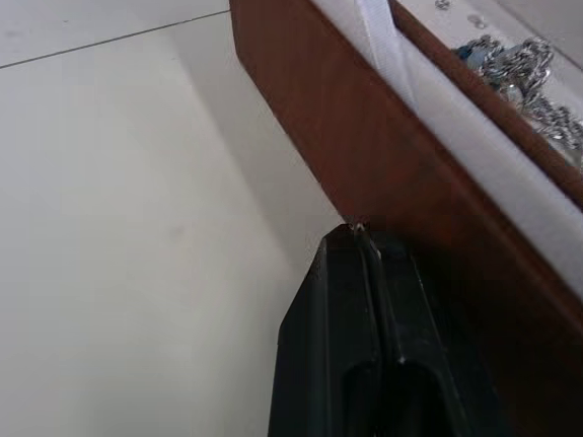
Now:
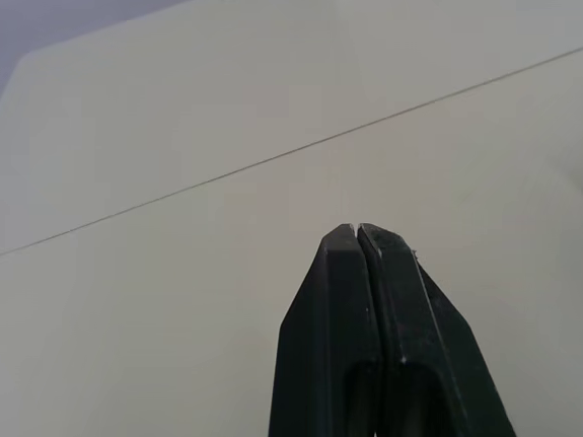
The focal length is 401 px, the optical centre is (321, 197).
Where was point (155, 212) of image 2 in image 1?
out of view
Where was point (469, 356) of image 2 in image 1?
on the gripper
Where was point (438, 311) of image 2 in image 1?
on the gripper
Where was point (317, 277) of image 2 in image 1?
on the gripper
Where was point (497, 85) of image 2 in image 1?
out of view
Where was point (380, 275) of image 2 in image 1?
on the gripper
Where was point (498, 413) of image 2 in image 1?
on the gripper
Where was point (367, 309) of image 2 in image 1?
on the gripper
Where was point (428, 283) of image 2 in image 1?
on the gripper
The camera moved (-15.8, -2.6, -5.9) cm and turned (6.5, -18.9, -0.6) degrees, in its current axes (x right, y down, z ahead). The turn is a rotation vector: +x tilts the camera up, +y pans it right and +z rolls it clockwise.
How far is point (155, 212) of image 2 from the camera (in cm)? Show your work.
Match in image 1: out of view, so can't triangulate
Depth by eye ≈ 29.5 cm
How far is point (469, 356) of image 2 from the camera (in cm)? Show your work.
Match in image 1: it moves with the camera, so can't triangulate
Depth by eye ≈ 6.0 cm
